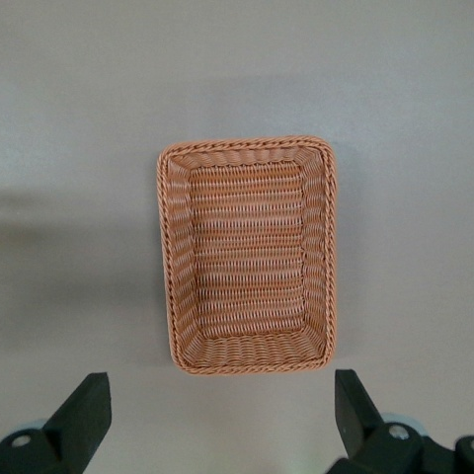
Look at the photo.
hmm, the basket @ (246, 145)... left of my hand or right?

right

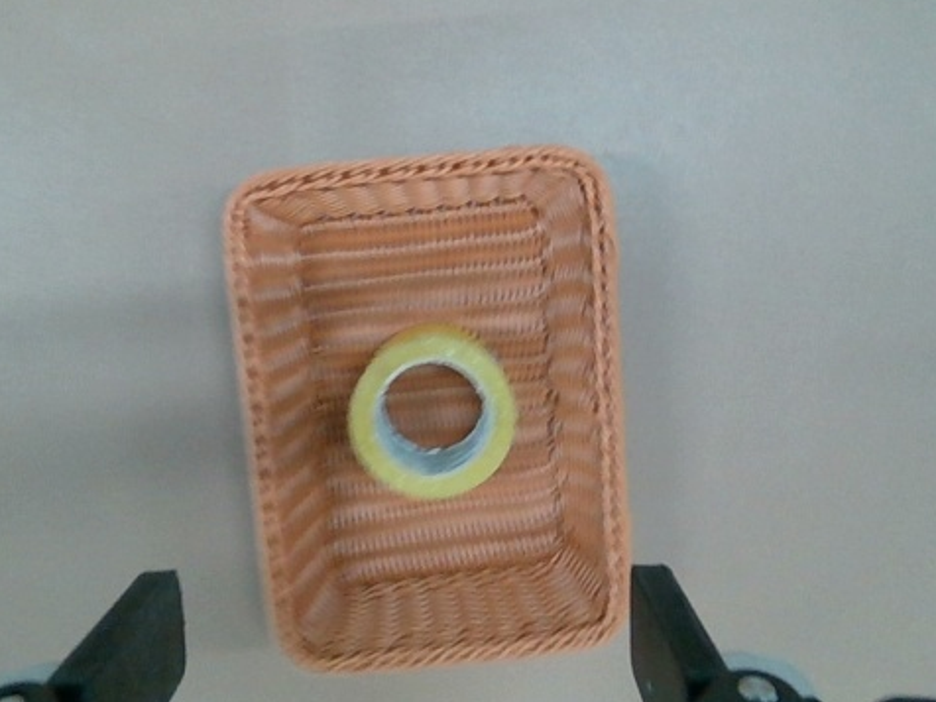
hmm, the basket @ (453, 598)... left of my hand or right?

right

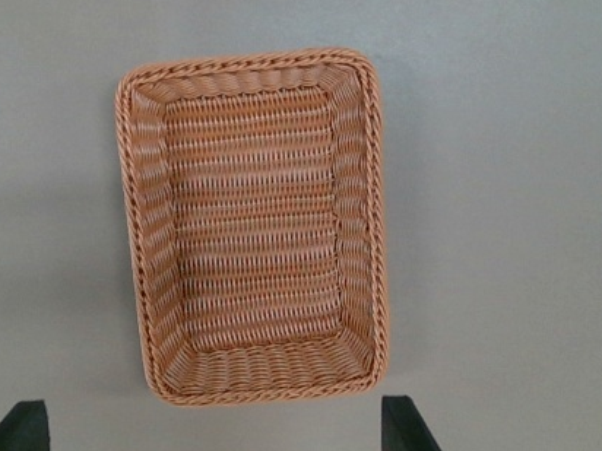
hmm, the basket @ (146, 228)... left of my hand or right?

left

